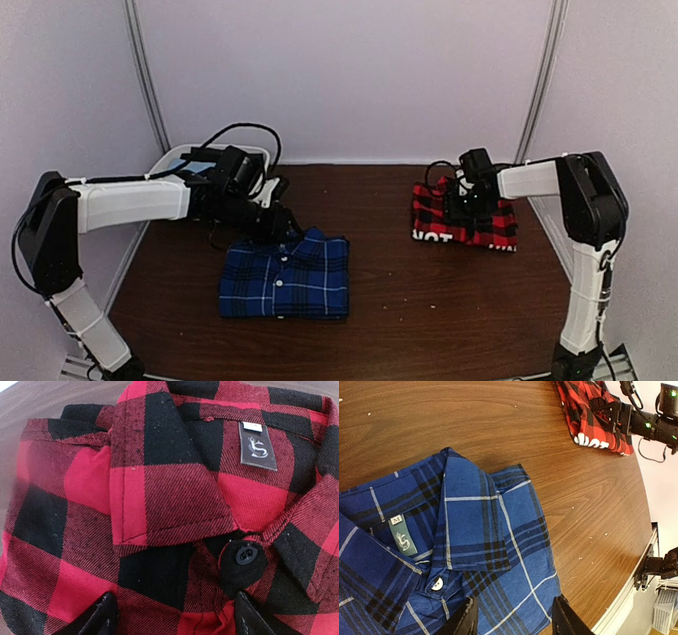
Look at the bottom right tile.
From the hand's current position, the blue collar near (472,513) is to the left.
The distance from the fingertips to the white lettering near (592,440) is 33 centimetres.
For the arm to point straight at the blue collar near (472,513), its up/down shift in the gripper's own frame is 2 centimetres up.
